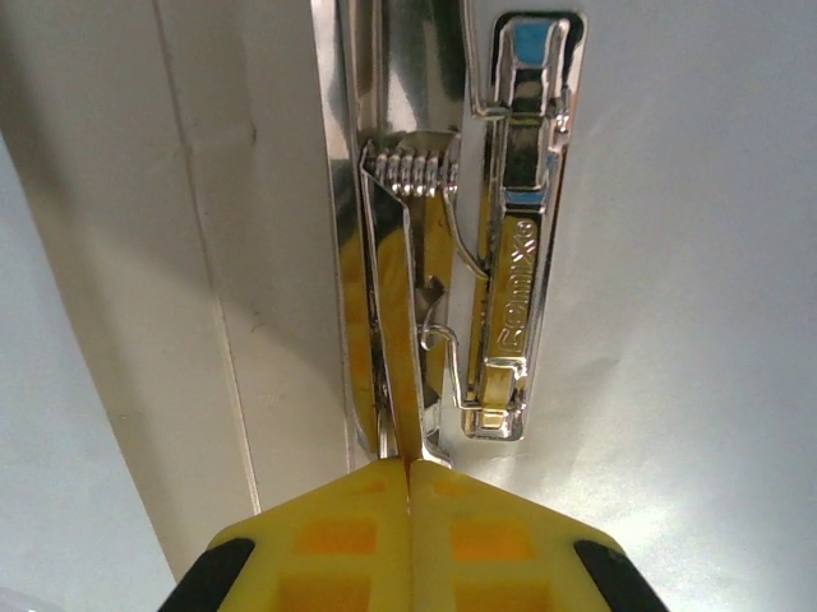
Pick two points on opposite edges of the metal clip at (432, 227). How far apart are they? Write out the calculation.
True size ≈ 3.3 cm
Endpoints: (336, 215), (551, 244)
Size in pixels = sqrt((551 - 336)^2 + (244 - 215)^2) = 217 px
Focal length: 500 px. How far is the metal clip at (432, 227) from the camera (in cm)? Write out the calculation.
Depth = focal length * true size / size in pixels = 500 * 3.3 / 217 = 7.6 cm
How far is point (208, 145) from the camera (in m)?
0.07
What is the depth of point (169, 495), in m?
0.10
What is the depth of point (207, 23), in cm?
6.2
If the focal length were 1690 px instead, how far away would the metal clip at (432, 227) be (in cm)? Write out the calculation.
Depth = focal length * true size / size in pixels = 1690 * 3.3 / 217 = 25.7 cm
